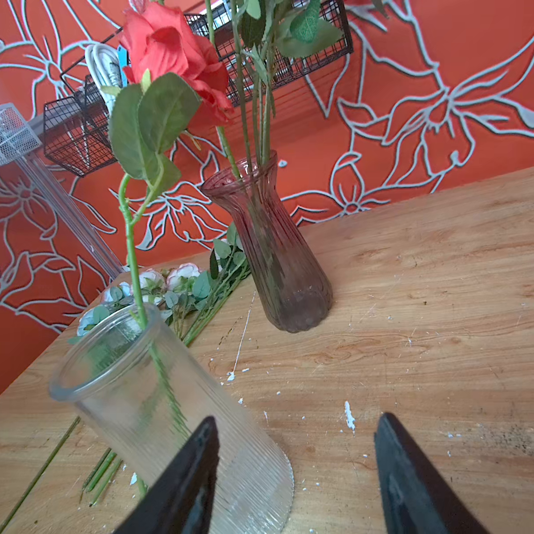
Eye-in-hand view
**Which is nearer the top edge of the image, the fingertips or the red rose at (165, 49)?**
The red rose at (165, 49)

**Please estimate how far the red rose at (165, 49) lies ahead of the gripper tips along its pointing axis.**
6.2 inches

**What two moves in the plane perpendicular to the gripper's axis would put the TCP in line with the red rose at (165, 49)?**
Left: 3.1 inches, then up: 4.4 inches

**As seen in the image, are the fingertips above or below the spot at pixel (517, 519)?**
Above

